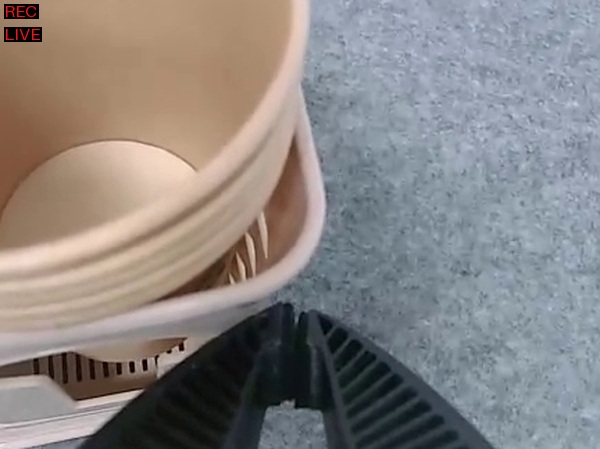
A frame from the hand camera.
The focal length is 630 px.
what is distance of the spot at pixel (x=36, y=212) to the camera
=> ~7.4 in
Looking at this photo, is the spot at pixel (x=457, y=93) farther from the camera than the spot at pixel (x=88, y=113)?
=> Yes
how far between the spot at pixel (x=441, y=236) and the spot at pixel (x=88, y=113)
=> ~6.5 in
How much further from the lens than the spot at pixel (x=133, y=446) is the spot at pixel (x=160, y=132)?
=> ~4.1 in
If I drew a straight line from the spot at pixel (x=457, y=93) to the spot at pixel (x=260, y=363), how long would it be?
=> ~9.6 in
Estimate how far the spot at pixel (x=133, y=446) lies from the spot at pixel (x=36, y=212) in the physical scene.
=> ~4.6 in
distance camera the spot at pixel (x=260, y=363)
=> ~4.5 in
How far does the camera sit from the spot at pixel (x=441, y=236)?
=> ~11.4 in
